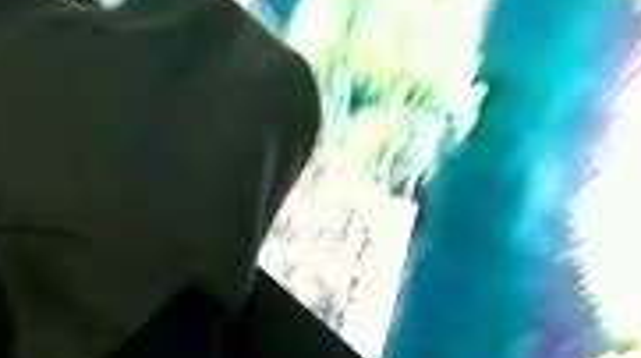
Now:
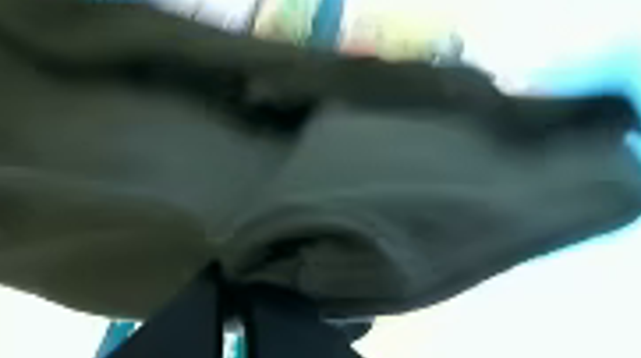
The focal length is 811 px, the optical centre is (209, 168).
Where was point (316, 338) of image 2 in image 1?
on the gripper
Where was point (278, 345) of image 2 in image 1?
on the gripper
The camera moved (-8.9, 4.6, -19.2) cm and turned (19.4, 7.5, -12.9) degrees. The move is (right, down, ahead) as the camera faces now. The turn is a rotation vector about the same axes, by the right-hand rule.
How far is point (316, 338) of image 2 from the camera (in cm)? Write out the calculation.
Match in image 1: it moves with the camera, so can't triangulate
Estimated depth ≈ 12.8 cm
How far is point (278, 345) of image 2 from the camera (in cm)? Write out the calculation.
Match in image 1: it moves with the camera, so can't triangulate
Estimated depth ≈ 12.7 cm
